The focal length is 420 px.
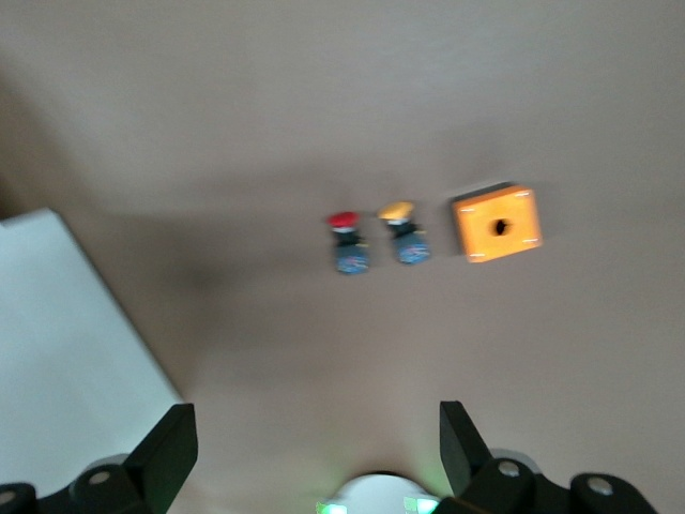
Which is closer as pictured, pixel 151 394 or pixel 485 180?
pixel 485 180

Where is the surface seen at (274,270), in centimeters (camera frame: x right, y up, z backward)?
(-9.7, -1.6, -57.2)

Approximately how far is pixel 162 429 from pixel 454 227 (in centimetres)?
46.6

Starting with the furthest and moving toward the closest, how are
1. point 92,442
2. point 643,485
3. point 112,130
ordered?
point 643,485
point 112,130
point 92,442

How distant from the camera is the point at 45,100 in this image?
0.505 metres

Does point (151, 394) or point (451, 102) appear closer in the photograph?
point (451, 102)

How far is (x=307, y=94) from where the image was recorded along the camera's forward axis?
0.491 metres

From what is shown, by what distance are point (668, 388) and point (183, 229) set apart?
2.422 feet

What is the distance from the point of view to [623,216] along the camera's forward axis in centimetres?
52.6

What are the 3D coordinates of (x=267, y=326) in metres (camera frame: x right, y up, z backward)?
(-0.113, -0.098, -0.602)

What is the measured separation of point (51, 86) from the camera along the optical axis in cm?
49.9

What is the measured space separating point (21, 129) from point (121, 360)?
322 millimetres

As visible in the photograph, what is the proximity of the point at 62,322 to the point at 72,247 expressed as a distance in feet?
0.369

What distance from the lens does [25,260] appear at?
47.8 centimetres

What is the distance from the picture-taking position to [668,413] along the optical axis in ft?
2.053

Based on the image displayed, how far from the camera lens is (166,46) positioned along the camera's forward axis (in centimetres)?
47.9

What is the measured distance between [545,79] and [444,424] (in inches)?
18.47

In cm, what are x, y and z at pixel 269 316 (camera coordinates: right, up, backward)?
(-10.9, -8.3, -59.7)

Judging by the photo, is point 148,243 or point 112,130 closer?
point 112,130

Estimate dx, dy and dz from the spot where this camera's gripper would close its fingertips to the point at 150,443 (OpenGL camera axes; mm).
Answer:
(-45, 6, 46)

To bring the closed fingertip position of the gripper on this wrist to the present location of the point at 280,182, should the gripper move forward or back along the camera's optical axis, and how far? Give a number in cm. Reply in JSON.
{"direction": "forward", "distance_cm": 36.5}

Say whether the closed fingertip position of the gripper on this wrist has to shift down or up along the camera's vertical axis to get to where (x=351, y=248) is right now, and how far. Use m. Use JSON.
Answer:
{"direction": "up", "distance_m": 0.072}

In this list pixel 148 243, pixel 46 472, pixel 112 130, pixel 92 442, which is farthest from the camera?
pixel 148 243

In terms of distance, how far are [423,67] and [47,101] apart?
0.458 m

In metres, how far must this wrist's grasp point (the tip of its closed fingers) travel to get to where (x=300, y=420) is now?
0.536

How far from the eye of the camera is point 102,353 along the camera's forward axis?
53.6 centimetres

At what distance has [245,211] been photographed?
1.786 feet
